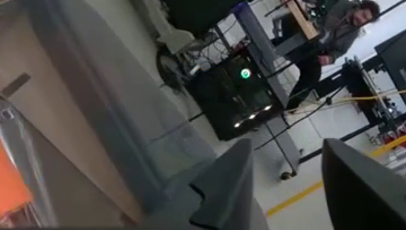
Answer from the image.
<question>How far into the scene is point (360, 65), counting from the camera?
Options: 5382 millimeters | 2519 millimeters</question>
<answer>2519 millimeters</answer>
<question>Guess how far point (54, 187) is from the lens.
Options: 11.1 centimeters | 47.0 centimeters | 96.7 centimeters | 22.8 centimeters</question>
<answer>22.8 centimeters</answer>
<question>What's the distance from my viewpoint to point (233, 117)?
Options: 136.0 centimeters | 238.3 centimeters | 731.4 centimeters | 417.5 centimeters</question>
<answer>238.3 centimeters</answer>
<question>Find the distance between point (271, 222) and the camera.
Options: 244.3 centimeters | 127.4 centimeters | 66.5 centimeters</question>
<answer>244.3 centimeters</answer>
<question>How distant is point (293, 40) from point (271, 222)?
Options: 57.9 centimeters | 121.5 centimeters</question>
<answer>121.5 centimeters</answer>
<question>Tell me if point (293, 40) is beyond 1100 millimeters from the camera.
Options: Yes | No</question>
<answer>Yes</answer>
